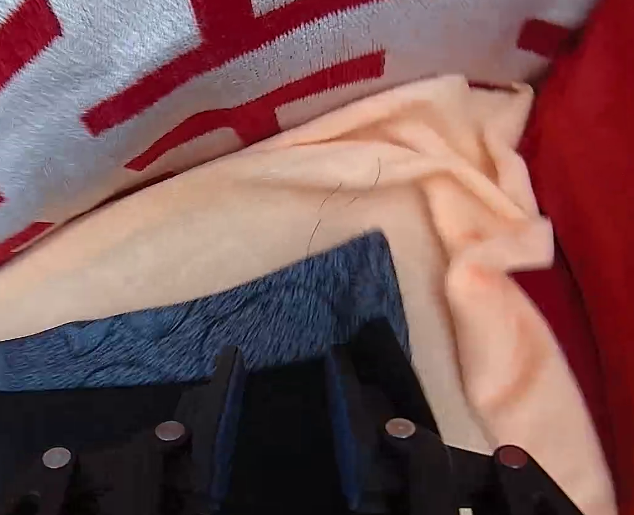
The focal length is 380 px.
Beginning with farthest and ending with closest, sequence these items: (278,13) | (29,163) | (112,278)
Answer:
(112,278) → (29,163) → (278,13)

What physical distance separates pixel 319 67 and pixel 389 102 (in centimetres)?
3.4

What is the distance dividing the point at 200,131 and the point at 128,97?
36mm

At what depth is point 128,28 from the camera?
9.6 cm

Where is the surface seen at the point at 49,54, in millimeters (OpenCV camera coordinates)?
(-90, -72, 93)

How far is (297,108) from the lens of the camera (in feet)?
0.49

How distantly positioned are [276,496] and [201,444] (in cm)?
5.8

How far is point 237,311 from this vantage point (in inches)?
5.96

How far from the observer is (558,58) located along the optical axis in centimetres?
13.3

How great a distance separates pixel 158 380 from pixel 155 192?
8.6cm

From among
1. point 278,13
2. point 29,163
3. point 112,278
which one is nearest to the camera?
point 278,13

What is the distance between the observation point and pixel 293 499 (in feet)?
0.37

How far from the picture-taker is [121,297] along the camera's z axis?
0.16 m

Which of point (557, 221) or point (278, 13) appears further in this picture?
point (557, 221)

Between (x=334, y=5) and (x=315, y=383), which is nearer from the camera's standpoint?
(x=334, y=5)

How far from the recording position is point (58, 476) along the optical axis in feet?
0.18

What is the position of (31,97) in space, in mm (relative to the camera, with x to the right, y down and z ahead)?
(-106, -62, 104)

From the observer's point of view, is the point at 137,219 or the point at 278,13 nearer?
the point at 278,13

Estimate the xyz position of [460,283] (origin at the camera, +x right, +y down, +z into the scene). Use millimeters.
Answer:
(57, 10, 144)

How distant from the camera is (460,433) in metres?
0.14

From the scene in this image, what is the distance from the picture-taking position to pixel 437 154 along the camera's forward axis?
0.501ft

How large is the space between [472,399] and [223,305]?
0.11 meters

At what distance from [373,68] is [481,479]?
0.14m
